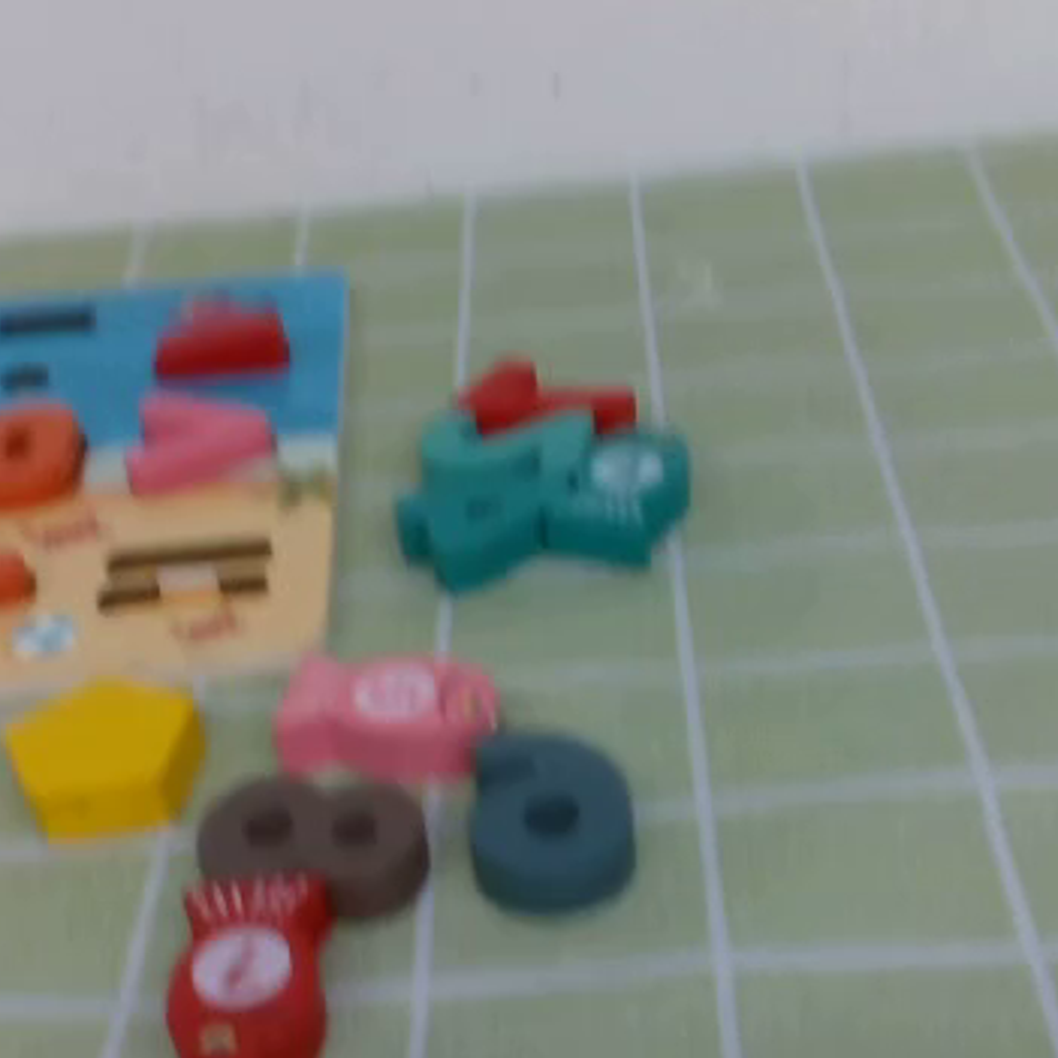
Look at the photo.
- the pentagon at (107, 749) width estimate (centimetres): 3.5
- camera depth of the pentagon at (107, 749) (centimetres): 32.4
